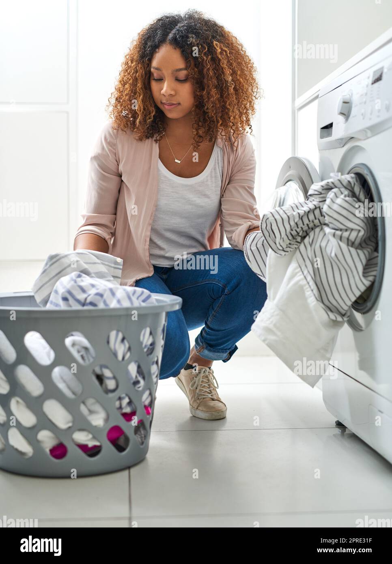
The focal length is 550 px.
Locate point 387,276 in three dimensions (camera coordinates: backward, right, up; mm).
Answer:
(-950, 329, 9)

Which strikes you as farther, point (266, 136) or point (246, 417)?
point (266, 136)

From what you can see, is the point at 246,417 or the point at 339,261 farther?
the point at 246,417

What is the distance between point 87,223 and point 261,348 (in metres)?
1.18

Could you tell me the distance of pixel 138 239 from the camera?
1385 mm

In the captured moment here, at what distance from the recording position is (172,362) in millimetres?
1289

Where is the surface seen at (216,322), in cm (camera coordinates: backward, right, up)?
(-141, 5, -10)

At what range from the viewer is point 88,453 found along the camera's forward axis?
967 millimetres

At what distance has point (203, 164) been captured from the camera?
4.76ft

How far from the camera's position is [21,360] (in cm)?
92

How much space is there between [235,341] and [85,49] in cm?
140

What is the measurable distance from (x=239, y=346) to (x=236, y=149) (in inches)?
42.7

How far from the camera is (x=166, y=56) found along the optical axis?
132 centimetres

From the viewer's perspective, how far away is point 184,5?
2223 mm

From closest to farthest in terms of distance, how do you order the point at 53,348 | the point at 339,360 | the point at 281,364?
the point at 53,348 < the point at 339,360 < the point at 281,364

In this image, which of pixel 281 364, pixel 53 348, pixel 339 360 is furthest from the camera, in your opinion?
pixel 281 364

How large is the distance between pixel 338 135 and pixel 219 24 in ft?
1.76

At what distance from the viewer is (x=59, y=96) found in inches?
84.5

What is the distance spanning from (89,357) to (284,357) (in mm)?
361

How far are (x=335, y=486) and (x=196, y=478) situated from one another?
0.24 meters

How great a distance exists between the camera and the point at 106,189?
4.64 ft

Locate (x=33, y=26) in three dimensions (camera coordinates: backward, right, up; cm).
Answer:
(-212, -62, 98)

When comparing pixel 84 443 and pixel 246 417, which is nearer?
pixel 84 443
